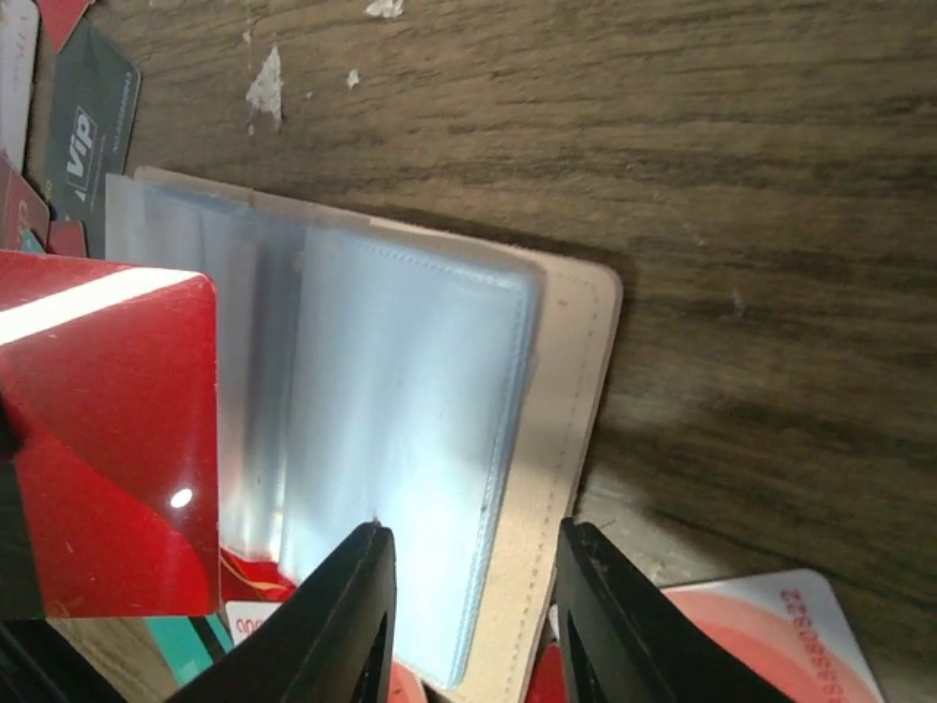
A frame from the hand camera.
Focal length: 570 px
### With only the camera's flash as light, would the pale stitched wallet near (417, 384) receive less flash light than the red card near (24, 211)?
no

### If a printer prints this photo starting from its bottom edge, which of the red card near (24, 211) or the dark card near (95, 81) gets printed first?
the red card

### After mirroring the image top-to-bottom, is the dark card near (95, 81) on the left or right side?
left

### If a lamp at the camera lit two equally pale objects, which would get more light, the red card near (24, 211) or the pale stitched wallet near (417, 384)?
the pale stitched wallet

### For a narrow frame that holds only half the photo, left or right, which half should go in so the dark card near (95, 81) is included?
left

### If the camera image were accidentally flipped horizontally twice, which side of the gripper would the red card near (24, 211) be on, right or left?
left

